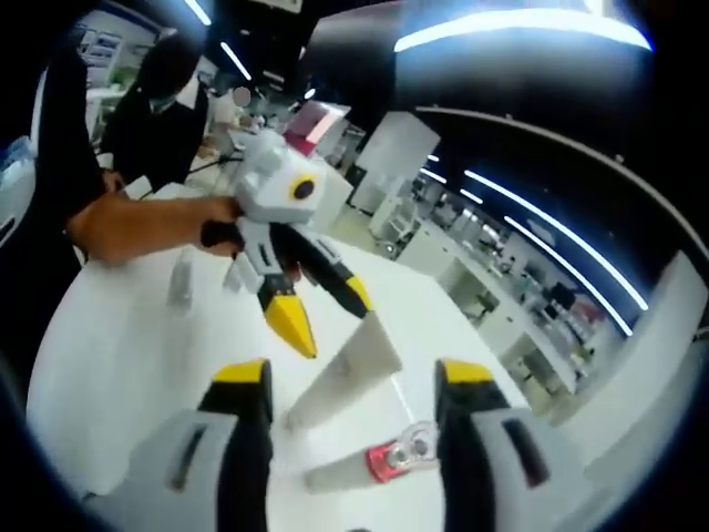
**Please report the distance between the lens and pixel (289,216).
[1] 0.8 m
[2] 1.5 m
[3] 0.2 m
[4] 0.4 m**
3

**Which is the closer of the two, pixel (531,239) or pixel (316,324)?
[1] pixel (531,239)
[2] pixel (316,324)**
2

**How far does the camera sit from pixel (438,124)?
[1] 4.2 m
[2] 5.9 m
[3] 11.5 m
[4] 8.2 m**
1

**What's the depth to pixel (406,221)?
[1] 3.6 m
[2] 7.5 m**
1

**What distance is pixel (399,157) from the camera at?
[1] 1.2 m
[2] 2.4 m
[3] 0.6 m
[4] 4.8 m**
4

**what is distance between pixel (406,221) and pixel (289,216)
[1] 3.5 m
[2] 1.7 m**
1

